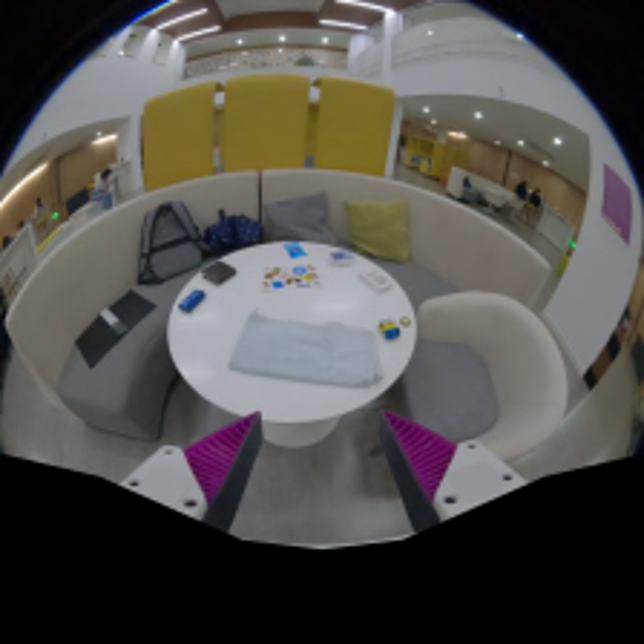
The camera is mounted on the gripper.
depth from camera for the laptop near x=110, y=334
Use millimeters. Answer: Seen from the camera, the laptop near x=110, y=334 lies at a depth of 879mm.
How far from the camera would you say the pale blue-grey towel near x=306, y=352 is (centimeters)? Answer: In this image, the depth of the pale blue-grey towel near x=306, y=352 is roughly 65.1cm.
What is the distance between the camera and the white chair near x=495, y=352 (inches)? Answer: The white chair near x=495, y=352 has a depth from the camera of 34.8in.
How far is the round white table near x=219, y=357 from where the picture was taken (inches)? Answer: The round white table near x=219, y=357 is at a depth of 24.8in.
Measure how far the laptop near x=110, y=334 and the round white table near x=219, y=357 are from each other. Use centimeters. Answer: In the real scene, the laptop near x=110, y=334 and the round white table near x=219, y=357 are separated by 78.7cm, point to point.
